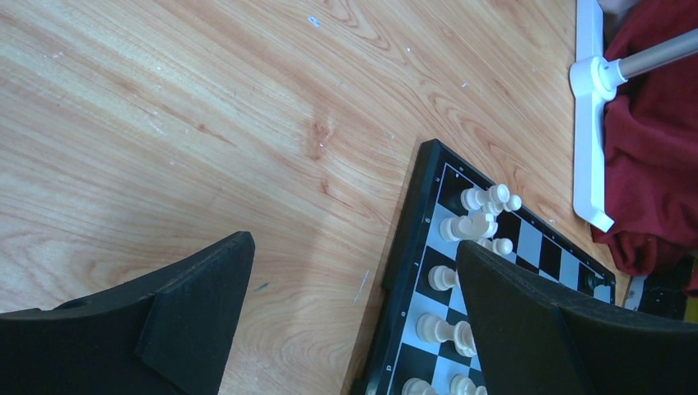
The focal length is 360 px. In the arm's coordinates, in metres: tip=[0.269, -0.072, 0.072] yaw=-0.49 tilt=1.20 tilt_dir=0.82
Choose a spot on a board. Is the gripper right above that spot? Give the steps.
Board: at (403, 358)
Going straight down, the gripper lands at: (292, 256)
Offset right in the image: about 0.068 m
Offset up in the image: about -0.058 m
Image right, in the arm's axes = (cos(yaw), sin(yaw)) = (cos(-0.49), sin(-0.49)) = (0.882, -0.471)
Image up, in the arm's axes = (-sin(yaw), cos(yaw)) = (0.471, 0.882)
Move = offset right * image right + offset up * image up = 0.068 * (0.882, -0.471) + (-0.058) * (0.471, 0.882) = (0.033, -0.083) m
Goal = tip + move = (0.269, -0.072) + (0.033, -0.083) = (0.302, -0.155) m
Distance to move = sqrt(0.033^2 + (-0.083)^2) = 0.089 m
Lined up (within 0.02 m)? 0.089 >= 0.02, so no
